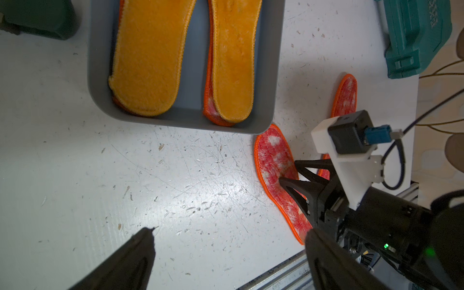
Prompt: Suppose a sound pulse were emitted from the camera. Which would it hit sooner, the mottled red-white fabric insole near (274, 163) or the yellow-face insole near (144, 81)?
Response: The yellow-face insole

Prompt: A vertical line sweeps across the photo from right to left. Which does it reach last, the mottled red-white fabric insole near (274, 163) or the yellow-face insole near (144, 81)?
Response: The yellow-face insole

Prompt: If the yellow-face insole near (144, 81) is struck on the side facing away from the mottled red-white fabric insole near (274, 163), which way does it get knocked from the camera's view, left or right?
Response: Right

Prompt: With scissors working up from the picture's bottom, which of the mottled red-white fabric insole near (274, 163) or the yellow-face insole near (144, 81) do they reach first?
Response: The mottled red-white fabric insole

